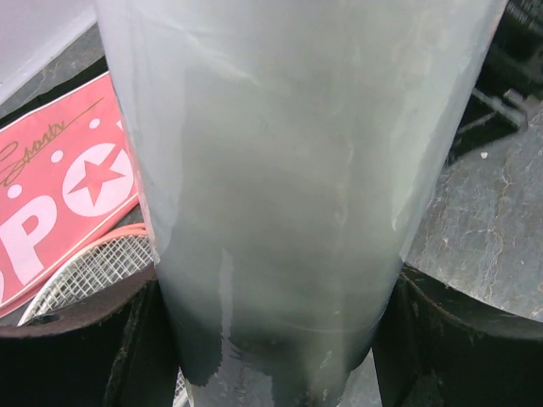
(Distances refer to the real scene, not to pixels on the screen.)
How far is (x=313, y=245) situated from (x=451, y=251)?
1.031 ft

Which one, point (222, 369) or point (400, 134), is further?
point (222, 369)

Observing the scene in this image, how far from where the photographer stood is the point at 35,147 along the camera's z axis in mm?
491

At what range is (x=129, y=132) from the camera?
0.07 meters

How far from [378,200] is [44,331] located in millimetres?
62

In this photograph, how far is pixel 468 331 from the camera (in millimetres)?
65

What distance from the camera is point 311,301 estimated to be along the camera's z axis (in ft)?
0.27

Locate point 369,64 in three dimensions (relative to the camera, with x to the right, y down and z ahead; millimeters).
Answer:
(15, -21, 55)

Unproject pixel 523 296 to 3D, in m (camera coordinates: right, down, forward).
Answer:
(0.221, 0.081, 0.313)

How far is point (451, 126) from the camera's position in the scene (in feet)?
0.23

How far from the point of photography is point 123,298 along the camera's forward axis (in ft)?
0.29

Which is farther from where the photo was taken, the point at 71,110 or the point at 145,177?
the point at 71,110

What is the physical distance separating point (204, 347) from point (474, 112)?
0.25m

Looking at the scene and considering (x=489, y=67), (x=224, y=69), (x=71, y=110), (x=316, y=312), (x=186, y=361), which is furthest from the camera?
(x=71, y=110)

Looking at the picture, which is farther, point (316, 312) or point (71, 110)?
point (71, 110)

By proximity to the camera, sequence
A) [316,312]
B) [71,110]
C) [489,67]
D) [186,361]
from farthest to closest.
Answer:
[71,110] > [489,67] > [186,361] > [316,312]

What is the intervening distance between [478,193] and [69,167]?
469mm

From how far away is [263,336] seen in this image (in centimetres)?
8.7

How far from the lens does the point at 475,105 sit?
10.01 inches

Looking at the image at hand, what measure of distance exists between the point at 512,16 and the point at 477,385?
23.6cm

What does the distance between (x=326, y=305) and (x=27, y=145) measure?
539mm

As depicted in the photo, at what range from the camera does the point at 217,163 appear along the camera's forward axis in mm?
64

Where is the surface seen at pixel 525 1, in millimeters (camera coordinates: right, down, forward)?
(148, -117, 207)
